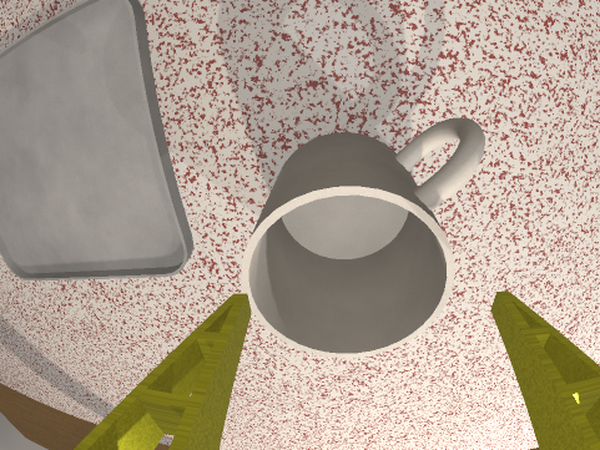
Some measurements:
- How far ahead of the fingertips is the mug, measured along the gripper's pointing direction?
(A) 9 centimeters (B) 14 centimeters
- A
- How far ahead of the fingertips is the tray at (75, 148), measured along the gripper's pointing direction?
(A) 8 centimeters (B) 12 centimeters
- A
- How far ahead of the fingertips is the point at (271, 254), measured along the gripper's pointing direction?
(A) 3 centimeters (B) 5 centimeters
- B
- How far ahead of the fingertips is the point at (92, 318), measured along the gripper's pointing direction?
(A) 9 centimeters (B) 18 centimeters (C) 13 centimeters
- A
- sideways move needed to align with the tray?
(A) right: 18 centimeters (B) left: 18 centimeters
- B
